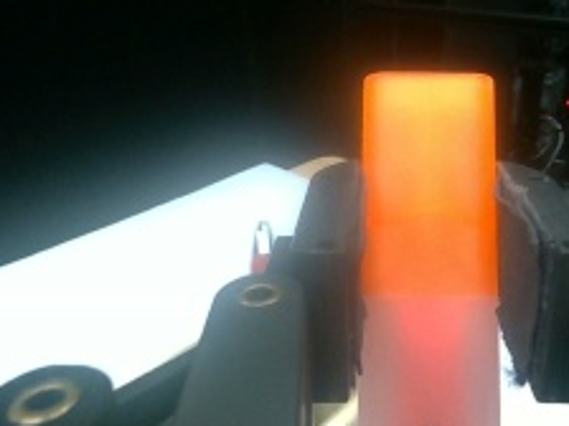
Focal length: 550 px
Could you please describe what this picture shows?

A dark robotic gripper holds a translucent object with an orange upper part and a pinkish lower part, with a bright white surface and a dark background behind it.

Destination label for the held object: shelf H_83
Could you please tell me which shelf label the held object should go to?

The held object should go to shelf H_83.

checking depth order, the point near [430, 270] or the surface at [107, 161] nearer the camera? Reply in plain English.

The point near [430, 270] is nearer the lens.

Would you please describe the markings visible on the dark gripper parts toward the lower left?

They have round, brass-coloured rings on them.

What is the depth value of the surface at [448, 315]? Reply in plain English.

Depth: 93 mm.

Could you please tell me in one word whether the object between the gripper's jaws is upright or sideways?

Upright

